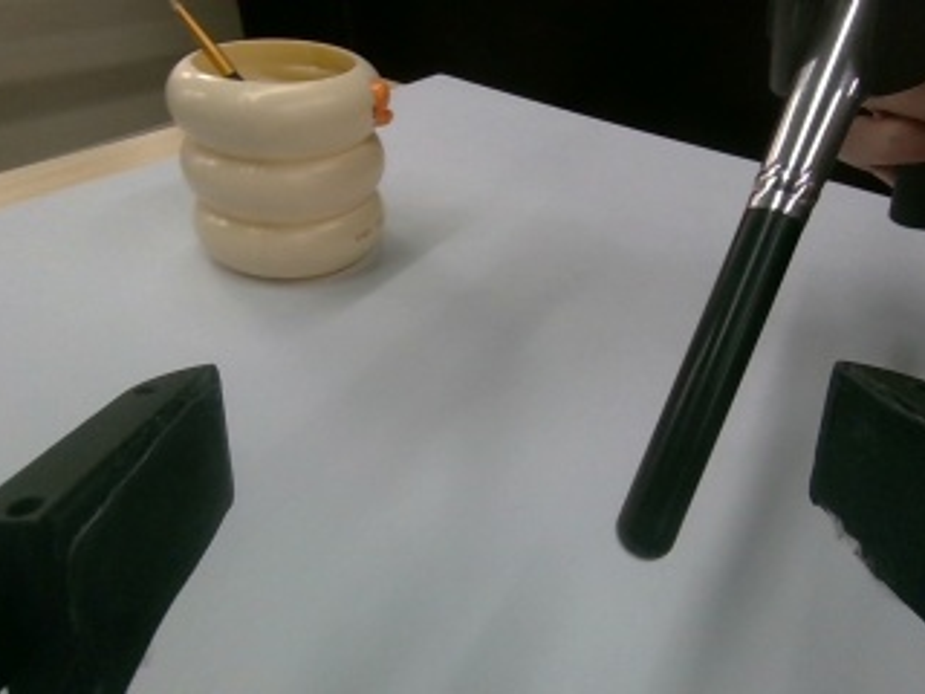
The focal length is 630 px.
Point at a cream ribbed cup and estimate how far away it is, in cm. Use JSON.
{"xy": [278, 151], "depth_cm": 28.4}
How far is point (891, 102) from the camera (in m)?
0.21
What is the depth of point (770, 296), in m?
0.13
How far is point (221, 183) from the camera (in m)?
0.30
